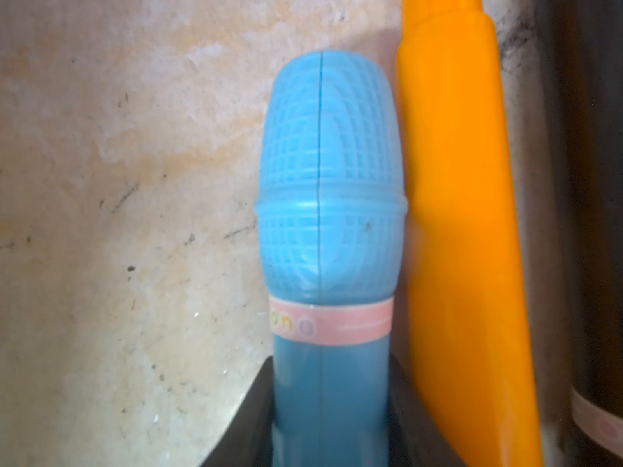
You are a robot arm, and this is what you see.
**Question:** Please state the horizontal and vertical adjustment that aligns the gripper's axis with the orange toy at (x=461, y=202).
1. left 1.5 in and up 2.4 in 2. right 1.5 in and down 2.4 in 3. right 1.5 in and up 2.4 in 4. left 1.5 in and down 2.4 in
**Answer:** 3. right 1.5 in and up 2.4 in

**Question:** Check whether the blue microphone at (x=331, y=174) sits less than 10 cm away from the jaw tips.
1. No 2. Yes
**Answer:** 2. Yes

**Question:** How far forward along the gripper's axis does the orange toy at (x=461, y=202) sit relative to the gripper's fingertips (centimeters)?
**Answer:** 0.9 cm

